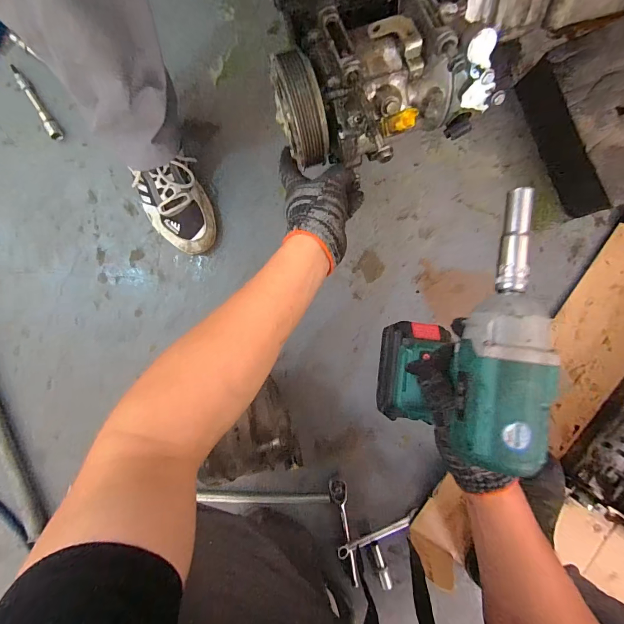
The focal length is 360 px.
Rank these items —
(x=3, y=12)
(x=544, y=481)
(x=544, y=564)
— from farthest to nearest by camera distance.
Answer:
(x=544, y=481)
(x=3, y=12)
(x=544, y=564)

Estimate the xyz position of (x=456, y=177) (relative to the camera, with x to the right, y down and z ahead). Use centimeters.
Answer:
(25.6, -23.7, 63.5)

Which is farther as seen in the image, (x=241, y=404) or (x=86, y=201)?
(x=86, y=201)

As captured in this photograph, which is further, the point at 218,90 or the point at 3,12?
the point at 218,90

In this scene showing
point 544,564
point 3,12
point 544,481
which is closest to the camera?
point 544,564

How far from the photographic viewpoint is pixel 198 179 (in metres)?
0.60

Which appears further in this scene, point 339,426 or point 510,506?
point 339,426

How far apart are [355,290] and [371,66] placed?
0.35 metres

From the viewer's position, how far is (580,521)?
64.6 centimetres

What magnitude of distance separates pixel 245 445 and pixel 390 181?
487 mm

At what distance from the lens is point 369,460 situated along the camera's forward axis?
63.3 cm

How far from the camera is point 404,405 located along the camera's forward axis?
408mm

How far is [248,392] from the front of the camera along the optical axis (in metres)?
0.34

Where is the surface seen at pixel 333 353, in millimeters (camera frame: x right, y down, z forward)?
(39, 74, 632)

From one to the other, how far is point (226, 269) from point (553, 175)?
594 millimetres

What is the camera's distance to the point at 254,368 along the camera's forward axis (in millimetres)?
337

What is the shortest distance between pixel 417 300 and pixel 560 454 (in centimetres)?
37.2

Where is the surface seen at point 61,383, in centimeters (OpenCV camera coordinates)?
(-42.8, 12.3, 61.5)

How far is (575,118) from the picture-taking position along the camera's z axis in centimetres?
54.6

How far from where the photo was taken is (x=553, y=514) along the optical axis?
0.58 metres

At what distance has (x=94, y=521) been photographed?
23.4 centimetres

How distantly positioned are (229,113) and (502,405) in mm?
613

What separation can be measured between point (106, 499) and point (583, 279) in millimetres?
767
